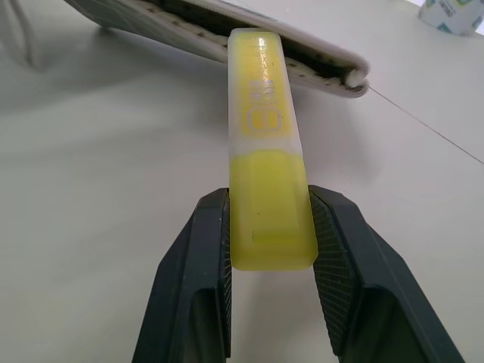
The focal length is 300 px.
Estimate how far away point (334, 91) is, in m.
0.18
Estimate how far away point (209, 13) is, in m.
0.16
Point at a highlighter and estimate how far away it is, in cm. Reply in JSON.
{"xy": [266, 173], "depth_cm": 9.3}
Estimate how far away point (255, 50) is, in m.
0.13
